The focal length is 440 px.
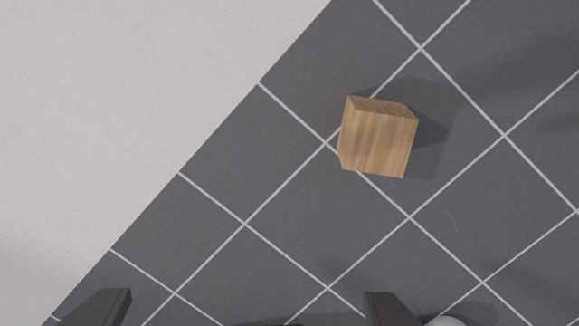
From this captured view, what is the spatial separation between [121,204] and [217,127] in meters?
0.063

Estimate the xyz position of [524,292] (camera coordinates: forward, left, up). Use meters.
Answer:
(0.236, -0.125, -0.069)

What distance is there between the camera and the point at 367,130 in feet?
0.574

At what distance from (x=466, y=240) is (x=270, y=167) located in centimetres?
10.6

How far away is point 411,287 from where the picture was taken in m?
0.235

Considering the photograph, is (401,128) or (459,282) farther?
(459,282)

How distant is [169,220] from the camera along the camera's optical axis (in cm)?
21.9

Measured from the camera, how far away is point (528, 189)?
21.3cm

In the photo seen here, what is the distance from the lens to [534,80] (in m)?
0.193

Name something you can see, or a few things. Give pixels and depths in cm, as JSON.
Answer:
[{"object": "cube", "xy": [375, 136], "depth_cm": 17.6}]

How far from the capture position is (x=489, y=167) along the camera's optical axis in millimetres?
208

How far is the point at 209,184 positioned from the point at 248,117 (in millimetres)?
39

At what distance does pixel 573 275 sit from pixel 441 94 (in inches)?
4.95

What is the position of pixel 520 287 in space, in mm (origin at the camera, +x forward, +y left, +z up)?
(234, -122, -66)

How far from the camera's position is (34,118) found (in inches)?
7.88

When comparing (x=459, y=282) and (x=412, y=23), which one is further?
(x=459, y=282)

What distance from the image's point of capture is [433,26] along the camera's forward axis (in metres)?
0.184

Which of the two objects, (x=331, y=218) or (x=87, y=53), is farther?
(x=331, y=218)
